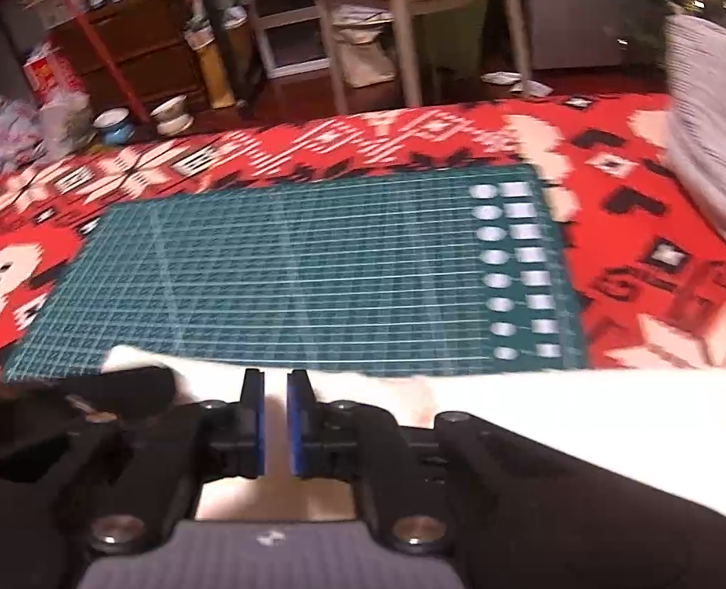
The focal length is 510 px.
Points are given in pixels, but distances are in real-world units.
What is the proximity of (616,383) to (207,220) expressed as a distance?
0.818ft

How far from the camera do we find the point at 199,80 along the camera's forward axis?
5.129 feet

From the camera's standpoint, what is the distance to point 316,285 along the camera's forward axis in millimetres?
253

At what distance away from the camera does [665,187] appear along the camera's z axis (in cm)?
26.3

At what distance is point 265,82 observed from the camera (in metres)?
1.729

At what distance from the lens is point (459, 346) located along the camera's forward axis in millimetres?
214

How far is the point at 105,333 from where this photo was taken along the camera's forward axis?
0.816ft

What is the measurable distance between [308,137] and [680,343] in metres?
0.290

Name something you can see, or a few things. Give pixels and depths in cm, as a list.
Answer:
- green cutting mat (325, 271): 26.0 cm
- red patterned blanket (703, 285): 20.9 cm

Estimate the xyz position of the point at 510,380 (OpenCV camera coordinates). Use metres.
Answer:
(0.055, 0.032, 0.183)

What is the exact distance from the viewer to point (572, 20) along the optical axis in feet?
4.216

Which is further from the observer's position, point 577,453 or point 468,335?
point 468,335

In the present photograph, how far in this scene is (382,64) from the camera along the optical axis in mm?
1518

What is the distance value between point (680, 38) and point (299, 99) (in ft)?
4.816

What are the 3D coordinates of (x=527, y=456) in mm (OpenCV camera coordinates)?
(28, 27, 80)

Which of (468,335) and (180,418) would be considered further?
(468,335)

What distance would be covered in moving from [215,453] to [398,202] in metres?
0.223

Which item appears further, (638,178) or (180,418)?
(638,178)
